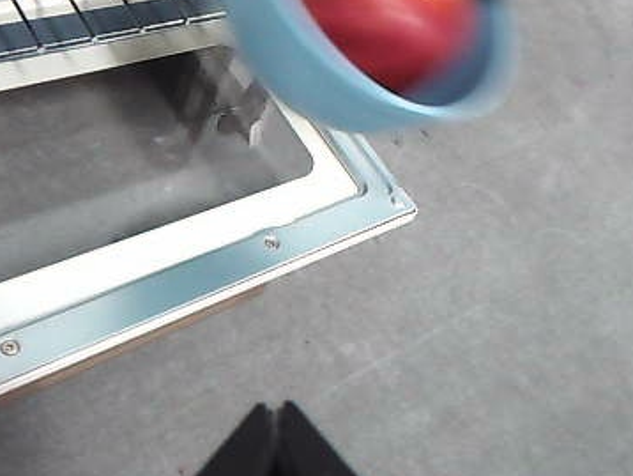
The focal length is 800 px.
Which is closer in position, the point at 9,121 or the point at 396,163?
the point at 9,121

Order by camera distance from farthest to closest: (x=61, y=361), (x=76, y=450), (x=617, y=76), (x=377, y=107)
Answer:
(x=617, y=76) → (x=76, y=450) → (x=61, y=361) → (x=377, y=107)

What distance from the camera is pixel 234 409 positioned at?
1.182ft

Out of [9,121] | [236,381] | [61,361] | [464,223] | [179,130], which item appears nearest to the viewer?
[61,361]

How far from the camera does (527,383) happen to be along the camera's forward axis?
435 mm

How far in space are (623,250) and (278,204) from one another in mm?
258

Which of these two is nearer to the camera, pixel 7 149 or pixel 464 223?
pixel 7 149

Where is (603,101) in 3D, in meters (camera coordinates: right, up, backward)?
(0.211, 0.101, -0.605)

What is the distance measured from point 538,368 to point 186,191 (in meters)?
0.212

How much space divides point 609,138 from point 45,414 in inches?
17.06

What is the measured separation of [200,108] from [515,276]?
0.674 ft

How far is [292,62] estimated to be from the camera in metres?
0.272

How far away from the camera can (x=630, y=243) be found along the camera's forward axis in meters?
0.530

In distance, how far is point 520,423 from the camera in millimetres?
420

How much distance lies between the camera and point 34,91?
406 millimetres

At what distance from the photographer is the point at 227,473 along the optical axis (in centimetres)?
9.8

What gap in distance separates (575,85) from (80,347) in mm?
438

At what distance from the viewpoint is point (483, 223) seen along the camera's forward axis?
0.487 metres

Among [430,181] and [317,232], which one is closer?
[317,232]

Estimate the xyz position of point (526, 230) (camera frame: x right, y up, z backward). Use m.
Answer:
(0.128, 0.004, -0.498)

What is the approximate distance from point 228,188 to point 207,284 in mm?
96

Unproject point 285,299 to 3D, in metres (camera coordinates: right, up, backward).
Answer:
(-0.016, -0.031, -0.402)

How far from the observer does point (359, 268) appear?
43.1cm
